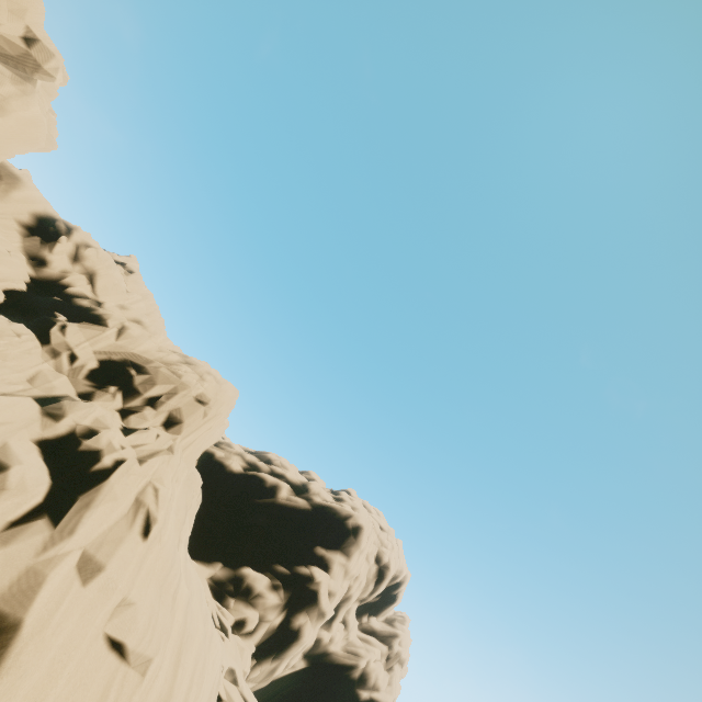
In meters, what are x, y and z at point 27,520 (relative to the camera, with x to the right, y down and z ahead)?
(-8.45, 4.43, 9.18)

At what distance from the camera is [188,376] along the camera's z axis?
69.9 feet

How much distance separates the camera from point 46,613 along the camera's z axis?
763cm

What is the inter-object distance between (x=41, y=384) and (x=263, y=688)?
86.7ft

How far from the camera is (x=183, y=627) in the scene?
11.5 m

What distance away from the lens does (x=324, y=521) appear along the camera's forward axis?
2905cm

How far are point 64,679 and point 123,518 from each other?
3.87 meters

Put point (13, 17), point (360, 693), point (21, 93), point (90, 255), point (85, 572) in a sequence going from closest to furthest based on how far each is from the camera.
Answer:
point (85, 572), point (13, 17), point (21, 93), point (90, 255), point (360, 693)

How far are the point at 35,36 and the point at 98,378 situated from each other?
1764 cm

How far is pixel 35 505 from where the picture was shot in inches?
376

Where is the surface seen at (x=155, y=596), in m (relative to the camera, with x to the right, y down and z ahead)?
(-5.79, 7.25, 10.38)

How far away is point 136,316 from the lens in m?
24.1

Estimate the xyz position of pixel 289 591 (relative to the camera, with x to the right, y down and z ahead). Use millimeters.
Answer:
(-4287, 16655, 24281)

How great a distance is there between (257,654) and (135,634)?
58.8 ft

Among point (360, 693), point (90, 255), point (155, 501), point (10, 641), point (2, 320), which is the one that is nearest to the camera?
point (10, 641)

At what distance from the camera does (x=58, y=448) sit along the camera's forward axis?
38.7 feet

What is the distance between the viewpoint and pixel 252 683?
2325cm

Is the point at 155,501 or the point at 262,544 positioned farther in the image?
the point at 262,544

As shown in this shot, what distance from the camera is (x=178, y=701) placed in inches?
403

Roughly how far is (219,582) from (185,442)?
10.1 metres

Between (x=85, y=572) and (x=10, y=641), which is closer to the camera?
(x=10, y=641)

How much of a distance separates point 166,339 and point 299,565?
63.4 ft

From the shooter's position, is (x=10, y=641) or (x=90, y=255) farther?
(x=90, y=255)
